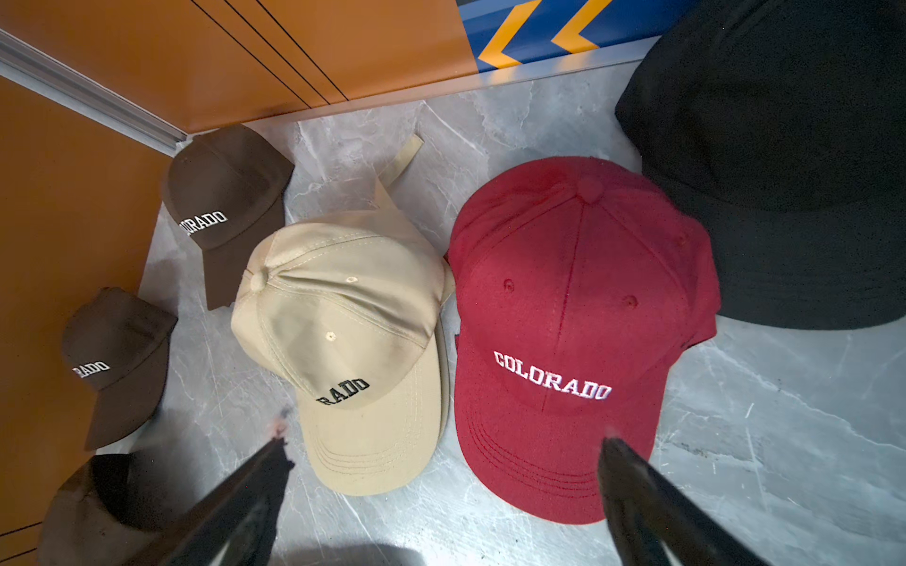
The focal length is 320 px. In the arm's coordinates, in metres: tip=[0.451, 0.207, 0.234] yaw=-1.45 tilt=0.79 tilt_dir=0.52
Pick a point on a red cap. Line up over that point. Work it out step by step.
Red cap: at (583, 266)
Going straight down, the gripper lands at: (522, 400)
Gap right in the picture ≈ 0.048 m
Gap up in the picture ≈ 0.077 m
Picture right, in the arm's axes = (cos(yaw), sin(yaw)) = (cos(-1.45), sin(-1.45)) = (0.121, -0.993)
Picture up, in the arm's axes = (-sin(yaw), cos(yaw)) = (0.993, 0.121)
Move = gap right · picture right + gap up · picture up = 0.048 · (0.121, -0.993) + 0.077 · (0.993, 0.121) = (0.082, -0.038) m
Goal = tip + move = (0.451, 0.207) + (0.082, -0.038) = (0.533, 0.169) m
Length of the move = √(0.082² + (-0.038)²) = 0.090 m
Lined up before moving (within 0.02 m)? 0.090 ≥ 0.02, so no
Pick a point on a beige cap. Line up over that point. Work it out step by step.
Beige cap: at (347, 281)
Going straight down, the gripper lands at: (522, 400)
Gap right in the picture ≈ -0.126 m
Gap up in the picture ≈ 0.084 m
Picture right, in the arm's axes = (cos(yaw), sin(yaw)) = (cos(-1.45), sin(-1.45)) = (0.121, -0.993)
Picture up, in the arm's axes = (-sin(yaw), cos(yaw)) = (0.993, 0.121)
Move = gap right · picture right + gap up · picture up = -0.126 · (0.121, -0.993) + 0.084 · (0.993, 0.121) = (0.068, 0.135) m
Goal = tip + move = (0.451, 0.207) + (0.068, 0.135) = (0.519, 0.342) m
Length of the move = √(0.068² + 0.135²) = 0.151 m
Lined up before moving (within 0.02 m)? 0.151 ≥ 0.02, so no
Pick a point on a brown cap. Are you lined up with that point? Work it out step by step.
Brown cap: at (228, 178)
Going straight down, the gripper lands at: (522, 400)
Gap right in the picture ≈ -0.348 m
Gap up in the picture ≈ 0.234 m
Picture right, in the arm's axes = (cos(yaw), sin(yaw)) = (cos(-1.45), sin(-1.45)) = (0.121, -0.993)
Picture up, in the arm's axes = (-sin(yaw), cos(yaw)) = (0.993, 0.121)
Move = gap right · picture right + gap up · picture up = -0.348 · (0.121, -0.993) + 0.234 · (0.993, 0.121) = (0.190, 0.374) m
Goal = tip + move = (0.451, 0.207) + (0.190, 0.374) = (0.641, 0.581) m
Length of the move = √(0.190² + 0.374²) = 0.419 m
Lined up (within 0.02 m)? 0.419 ≥ 0.02, so no
